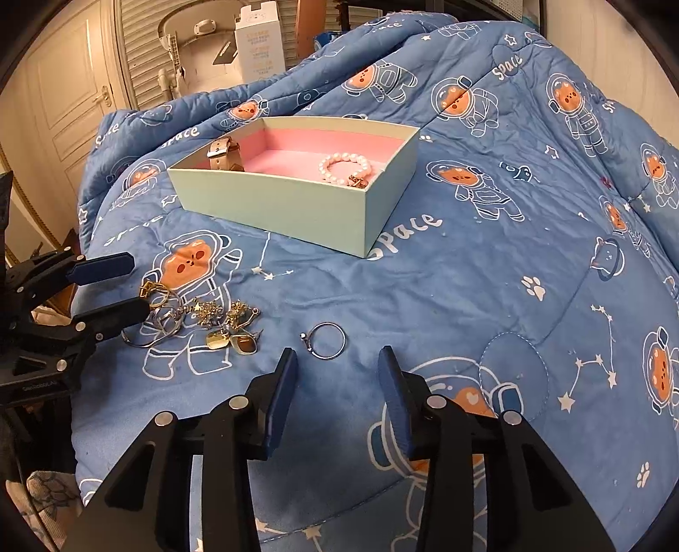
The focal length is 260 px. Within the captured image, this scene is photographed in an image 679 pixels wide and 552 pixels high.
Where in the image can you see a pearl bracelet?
(346, 168)

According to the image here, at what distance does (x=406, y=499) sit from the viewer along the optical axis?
3.06 inches

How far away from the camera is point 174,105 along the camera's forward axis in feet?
0.922

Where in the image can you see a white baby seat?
(203, 38)

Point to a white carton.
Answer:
(259, 38)

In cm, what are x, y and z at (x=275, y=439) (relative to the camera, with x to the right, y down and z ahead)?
(-2.0, 4.7, 6.8)

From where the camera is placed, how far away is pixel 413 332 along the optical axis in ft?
0.421

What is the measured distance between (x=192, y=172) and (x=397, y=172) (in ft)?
0.528

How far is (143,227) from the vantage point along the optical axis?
19.9cm

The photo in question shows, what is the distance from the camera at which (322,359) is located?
121 mm

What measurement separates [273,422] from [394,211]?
0.170 m

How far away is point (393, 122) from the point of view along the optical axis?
1.054 feet

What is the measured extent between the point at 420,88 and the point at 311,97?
174 mm

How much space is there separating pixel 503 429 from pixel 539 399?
7.1 cm

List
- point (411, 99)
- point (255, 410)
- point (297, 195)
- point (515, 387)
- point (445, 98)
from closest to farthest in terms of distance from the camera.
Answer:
1. point (255, 410)
2. point (515, 387)
3. point (297, 195)
4. point (445, 98)
5. point (411, 99)

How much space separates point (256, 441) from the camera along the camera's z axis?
6.2 cm

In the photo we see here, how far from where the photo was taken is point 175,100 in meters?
0.283

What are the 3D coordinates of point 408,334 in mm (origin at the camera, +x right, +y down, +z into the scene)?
(35, 24, 128)

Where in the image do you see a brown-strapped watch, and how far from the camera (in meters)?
[223, 154], 0.185 meters

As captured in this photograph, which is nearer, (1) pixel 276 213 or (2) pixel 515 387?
(2) pixel 515 387

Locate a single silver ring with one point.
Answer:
(324, 339)

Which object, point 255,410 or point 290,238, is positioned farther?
point 290,238
